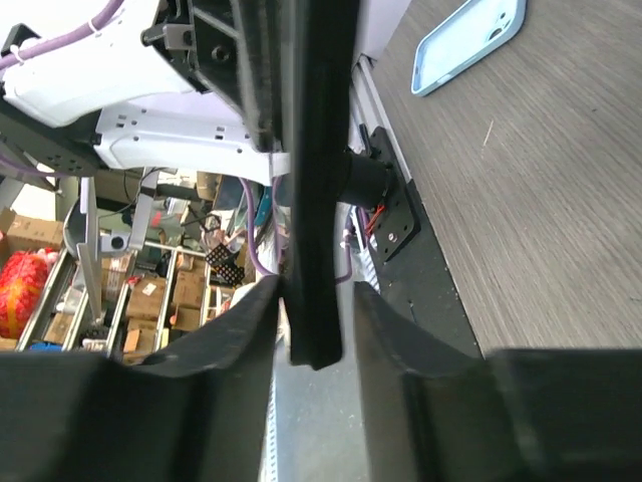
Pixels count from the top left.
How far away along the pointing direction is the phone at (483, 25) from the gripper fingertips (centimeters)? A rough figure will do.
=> 34 cm
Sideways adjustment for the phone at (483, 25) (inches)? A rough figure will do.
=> right 6 in
